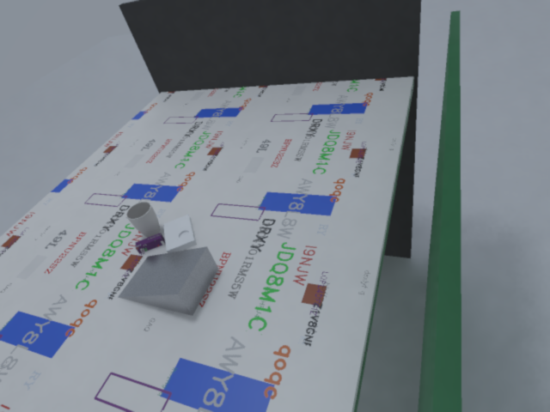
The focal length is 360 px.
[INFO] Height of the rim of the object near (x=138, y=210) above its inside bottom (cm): 5.6
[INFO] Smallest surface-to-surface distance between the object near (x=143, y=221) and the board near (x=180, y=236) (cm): 0.8
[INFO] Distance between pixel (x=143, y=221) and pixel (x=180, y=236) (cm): 7.6
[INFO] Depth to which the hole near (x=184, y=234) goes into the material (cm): 0.5
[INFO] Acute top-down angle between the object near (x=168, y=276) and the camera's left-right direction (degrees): 21
